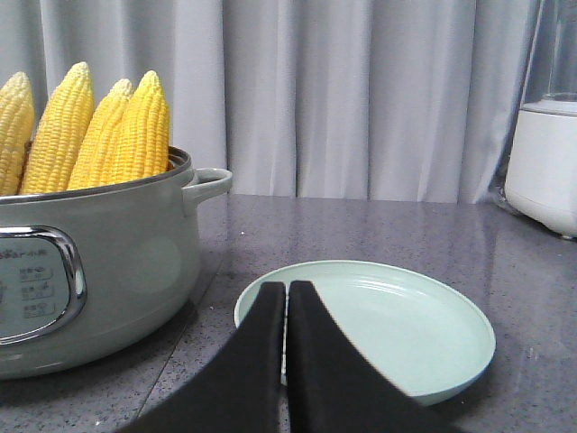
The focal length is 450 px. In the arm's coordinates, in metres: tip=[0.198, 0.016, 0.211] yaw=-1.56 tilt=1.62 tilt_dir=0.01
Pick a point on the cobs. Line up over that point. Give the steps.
Cobs: at (99, 132)
Where the gripper would land: below the image
Gap right in the image ≈ -0.173 m
Gap up in the image ≈ 0.322 m
Image right, in the arm's axes = (cos(yaw), sin(yaw)) = (cos(-1.56), sin(-1.56)) = (0.011, -1.000)
Image up, in the arm's axes = (-sin(yaw), cos(yaw)) = (1.000, 0.011)
Move = gap right * image right + gap up * image up = -0.173 * (0.011, -1.000) + 0.322 * (1.000, 0.011) = (0.320, 0.177) m
New position = tip + move = (0.198, 0.016) + (0.320, 0.177) = (0.518, 0.193) m
Length of the move = sqrt(0.320^2 + 0.177^2) = 0.366 m
Lined up already (within 0.02 m)? 0.366 >= 0.02, so no
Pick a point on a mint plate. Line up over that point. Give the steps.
Mint plate: at (397, 325)
Where the gripper would land: below the image
Gap right in the image ≈ 0.098 m
Gap up in the image ≈ 0.215 m
Image right, in the arm's axes = (cos(yaw), sin(yaw)) = (cos(-1.56), sin(-1.56)) = (0.011, -1.000)
Image up, in the arm's axes = (-sin(yaw), cos(yaw)) = (1.000, 0.011)
Move = gap right * image right + gap up * image up = 0.098 * (0.011, -1.000) + 0.215 * (1.000, 0.011) = (0.216, -0.096) m
New position = tip + move = (0.198, 0.016) + (0.216, -0.096) = (0.414, -0.080) m
Length of the move = sqrt(0.216^2 + (-0.096)^2) = 0.236 m
Lined up already (within 0.02 m)? 0.236 >= 0.02, so no
